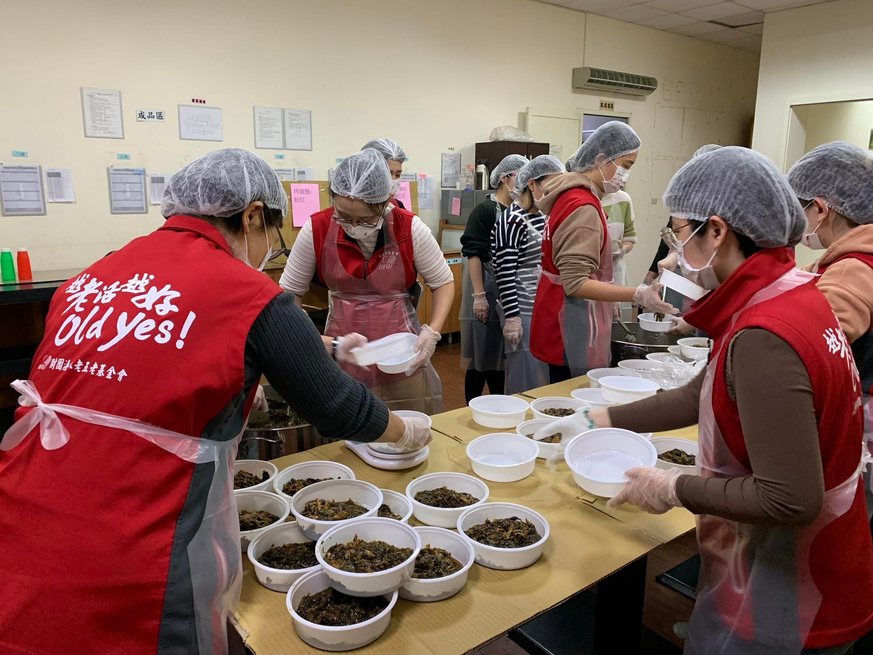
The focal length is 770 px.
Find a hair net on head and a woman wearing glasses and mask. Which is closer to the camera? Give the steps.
Hair net on head: at (739, 196), depth ≈ 128.6 cm
Woman wearing glasses and mask: at (373, 277), depth ≈ 228.7 cm
Comparison: 128.6 < 228.7
Answer: hair net on head
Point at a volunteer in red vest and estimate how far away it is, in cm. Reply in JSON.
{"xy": [583, 259], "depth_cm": 226.2}
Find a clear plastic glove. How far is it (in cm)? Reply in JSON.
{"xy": [649, 489], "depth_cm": 141.9}
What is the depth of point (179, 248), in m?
1.289
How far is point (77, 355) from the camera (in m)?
1.224
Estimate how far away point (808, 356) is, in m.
1.180
